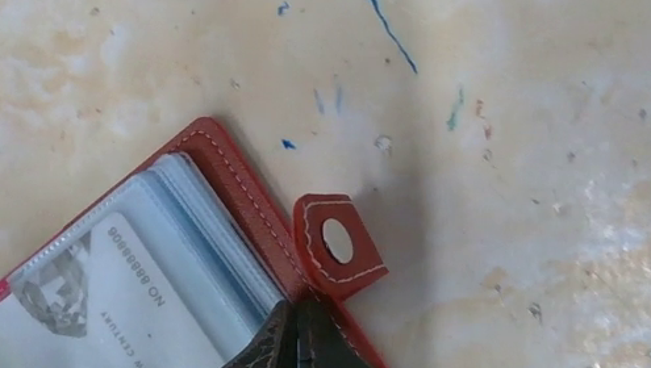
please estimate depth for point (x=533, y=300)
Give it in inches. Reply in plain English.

From where the picture was taken, point (x=533, y=300) is about 5.5 inches away.

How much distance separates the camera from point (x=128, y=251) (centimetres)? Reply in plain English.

From the lens, point (x=128, y=251) is about 15.5 centimetres away.

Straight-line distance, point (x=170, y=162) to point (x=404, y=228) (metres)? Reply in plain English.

The distance from point (x=170, y=162) to point (x=404, y=228) is 0.065 metres.

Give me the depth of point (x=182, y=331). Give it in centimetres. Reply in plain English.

The range from the camera to point (x=182, y=331) is 15.2 centimetres.

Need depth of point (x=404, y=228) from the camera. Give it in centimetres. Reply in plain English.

The z-distance from the camera to point (x=404, y=228) is 14.8 centimetres.

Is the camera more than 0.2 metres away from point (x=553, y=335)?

no

